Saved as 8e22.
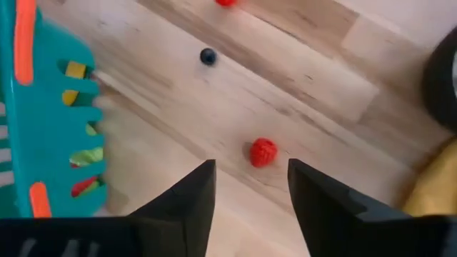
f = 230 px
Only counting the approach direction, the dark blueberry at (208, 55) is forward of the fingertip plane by 12.9 cm.
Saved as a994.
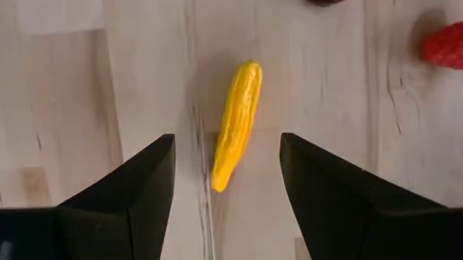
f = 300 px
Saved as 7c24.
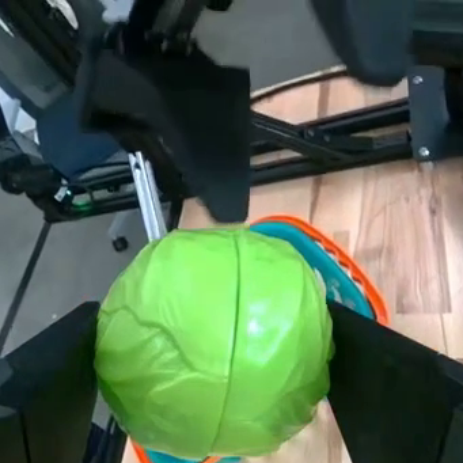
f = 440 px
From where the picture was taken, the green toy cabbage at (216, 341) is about 8.2 cm away.
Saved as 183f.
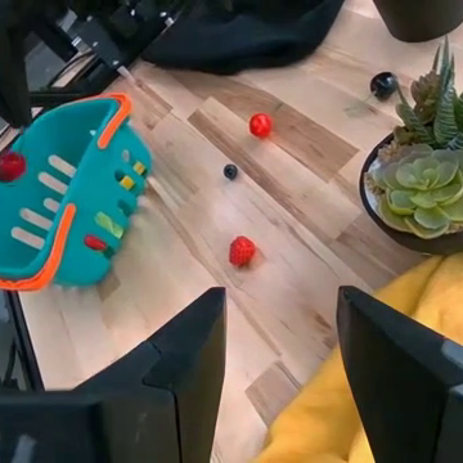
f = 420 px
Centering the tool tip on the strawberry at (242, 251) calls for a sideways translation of 1.6 cm left.
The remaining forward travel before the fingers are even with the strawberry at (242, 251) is 25.6 cm.
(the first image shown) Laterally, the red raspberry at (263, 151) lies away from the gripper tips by 1.6 cm right.
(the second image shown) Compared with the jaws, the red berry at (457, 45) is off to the right.
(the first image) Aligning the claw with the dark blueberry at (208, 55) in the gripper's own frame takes 3.4 cm left and 4.4 cm up.
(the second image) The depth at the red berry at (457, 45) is 12.8 cm.
